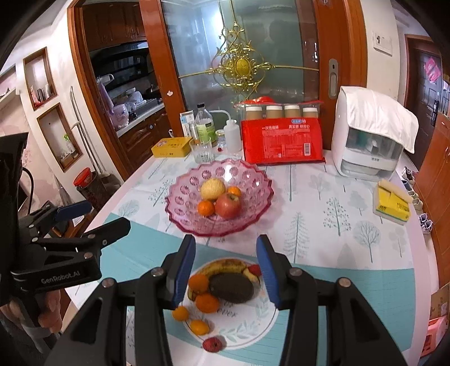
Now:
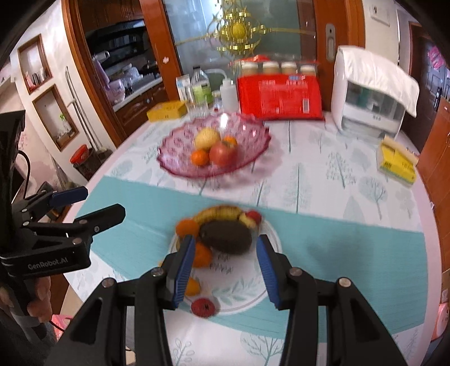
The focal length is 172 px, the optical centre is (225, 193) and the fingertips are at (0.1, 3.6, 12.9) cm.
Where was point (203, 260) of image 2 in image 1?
[211, 306]
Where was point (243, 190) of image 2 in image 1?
[246, 242]
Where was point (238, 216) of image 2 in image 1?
[242, 270]
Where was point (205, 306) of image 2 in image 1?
[214, 344]
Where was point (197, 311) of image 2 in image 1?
[207, 347]
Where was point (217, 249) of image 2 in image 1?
[224, 298]
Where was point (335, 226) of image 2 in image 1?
[329, 274]
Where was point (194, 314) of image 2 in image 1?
[205, 349]
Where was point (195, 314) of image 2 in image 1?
[205, 350]
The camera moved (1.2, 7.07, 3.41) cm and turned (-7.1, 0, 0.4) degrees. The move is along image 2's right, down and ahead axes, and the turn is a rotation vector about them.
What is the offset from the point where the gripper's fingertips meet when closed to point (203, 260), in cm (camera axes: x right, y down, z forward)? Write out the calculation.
In image 1: (211, 306)
Lens distortion: too large to triangulate
Depth by eye ≈ 25.3 cm
Right of the camera ≈ -3.5 cm
Down from the camera ≈ 10.3 cm
Offset = (right, down, depth) − fingertips = (-3.5, 10.3, 25.3) − (0.1, 3.6, 12.9) = (-3.6, 6.7, 12.4) cm
Would the fingertips close on that exact spot? no
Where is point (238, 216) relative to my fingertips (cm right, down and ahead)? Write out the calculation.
In image 1: (242, 270)
Lens distortion: too large to triangulate
Depth by eye ≈ 28.9 cm
Right of the camera = (x − centre x) × depth / focal length = (238 − 225) × 28.9 / 172 = 2.2 cm
Down from the camera = (y − centre y) × depth / focal length = (216 − 193) × 28.9 / 172 = 3.9 cm
Offset = (right, down, depth) − fingertips = (2.2, 3.9, 28.9) − (0.1, 3.6, 12.9) = (2.1, 0.3, 16.0) cm
Would the fingertips close on that exact spot? no
